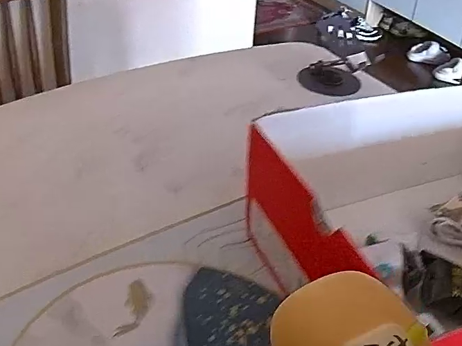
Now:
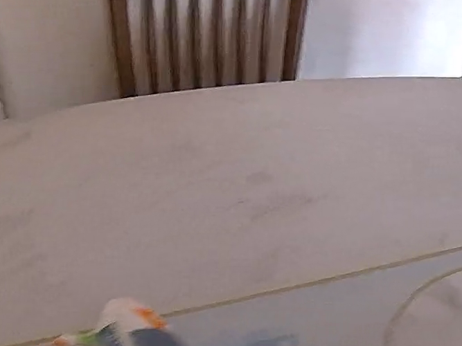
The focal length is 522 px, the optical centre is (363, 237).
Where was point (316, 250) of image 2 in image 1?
out of view
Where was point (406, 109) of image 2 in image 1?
[88, 112]
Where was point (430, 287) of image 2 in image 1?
[52, 306]
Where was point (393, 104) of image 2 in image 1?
[76, 110]
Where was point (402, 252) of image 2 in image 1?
[33, 272]
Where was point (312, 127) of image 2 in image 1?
out of view
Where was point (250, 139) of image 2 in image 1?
out of view
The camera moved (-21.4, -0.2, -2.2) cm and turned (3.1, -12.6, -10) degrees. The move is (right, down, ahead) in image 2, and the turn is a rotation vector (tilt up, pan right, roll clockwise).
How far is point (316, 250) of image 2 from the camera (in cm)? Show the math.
Same point in image 1: out of view, so can't triangulate
Estimated depth ~ 41.3 cm
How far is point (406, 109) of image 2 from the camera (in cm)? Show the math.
Same point in image 1: (88, 112)
Lens distortion: too large to triangulate
Estimated depth ~ 60.3 cm
